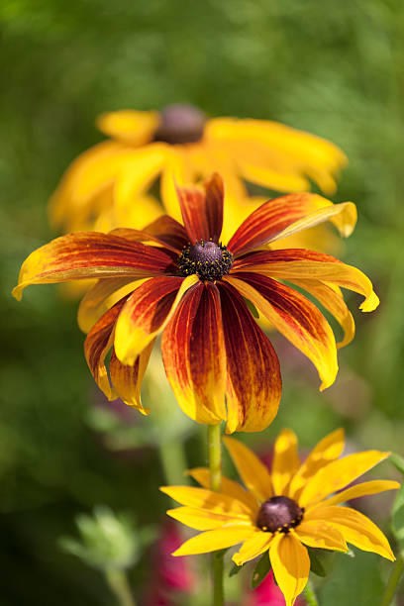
> Does the flower disc floret at pixel (205,260) fit in 1.4 inches of space side to side? Yes or no?
Yes
> More than 1 inch wide: is that true of the red streaked petal at pixel (90,259)? Yes or no?
No
> Say the depth of the yellow petal at pixel (339,475). In inches, please. No need to be exact.
12 inches
